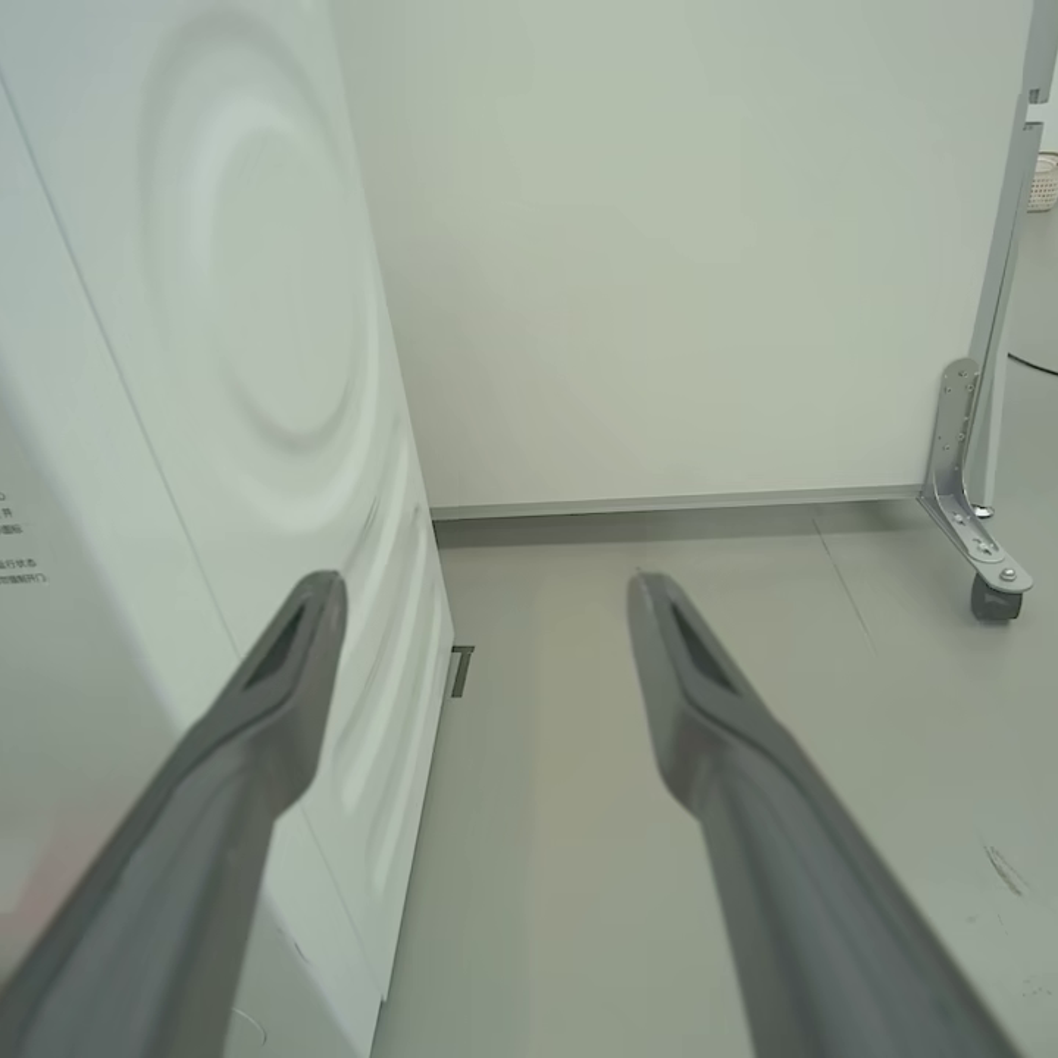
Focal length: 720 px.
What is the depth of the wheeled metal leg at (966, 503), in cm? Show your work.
True size ≈ 26.3 cm
Endpoints: (939, 392), (996, 620)
Size in pixels = √((996 − 939)² + (620 − 392)²) = 235 px
Distance from the camera = focal length × true size ÷ size in pixels = 720 × 26.3 ÷ 235 = 80.6 cm
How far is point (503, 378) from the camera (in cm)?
85.2
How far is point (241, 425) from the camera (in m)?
0.351
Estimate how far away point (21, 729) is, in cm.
29.9
